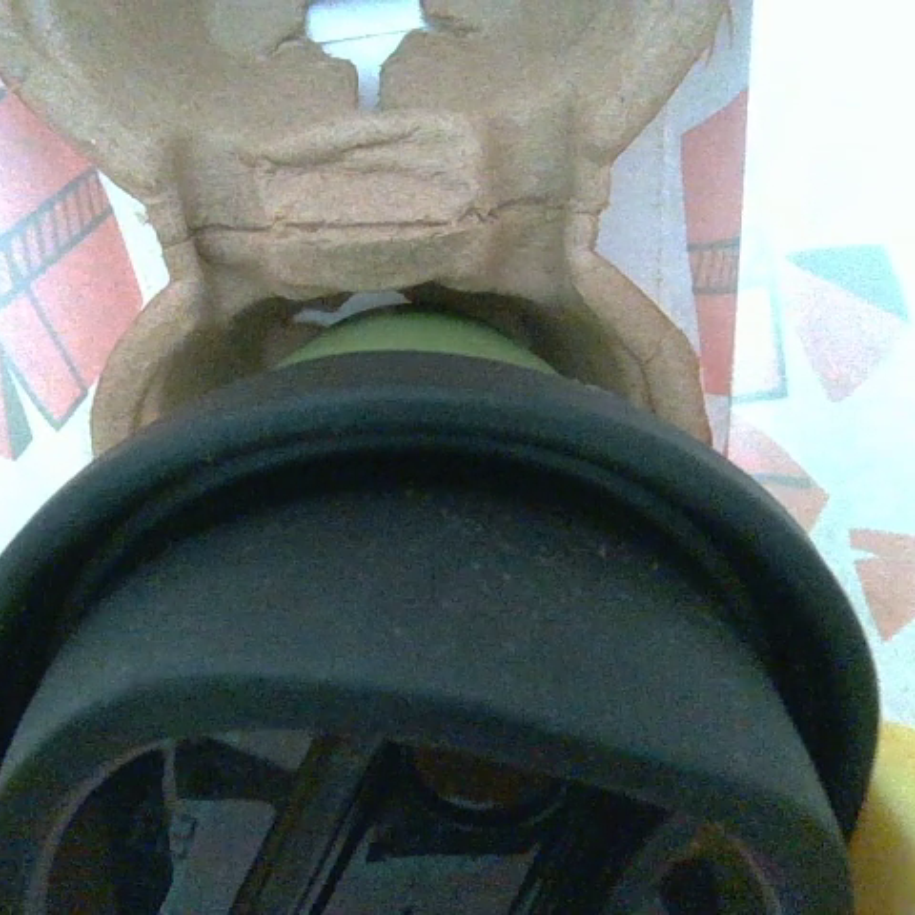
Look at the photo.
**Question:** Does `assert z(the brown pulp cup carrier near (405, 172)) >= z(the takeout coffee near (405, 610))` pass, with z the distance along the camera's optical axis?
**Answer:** yes

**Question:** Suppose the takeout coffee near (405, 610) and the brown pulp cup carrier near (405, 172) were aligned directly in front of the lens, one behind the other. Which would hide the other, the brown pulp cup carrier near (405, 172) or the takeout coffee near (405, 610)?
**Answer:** the takeout coffee

